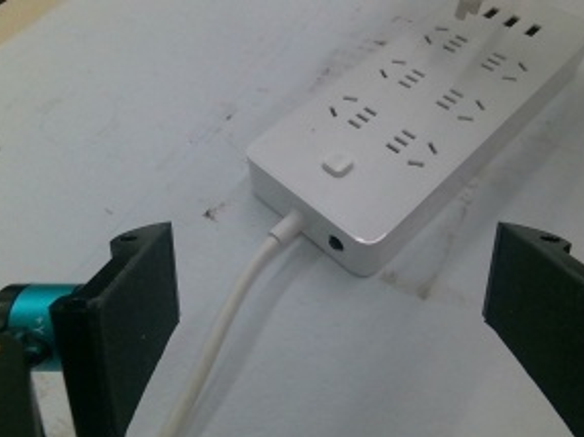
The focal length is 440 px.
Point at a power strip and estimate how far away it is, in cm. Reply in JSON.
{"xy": [374, 154], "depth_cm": 22.0}
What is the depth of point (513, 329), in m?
0.098
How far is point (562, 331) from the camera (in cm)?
8.2
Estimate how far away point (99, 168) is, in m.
0.267
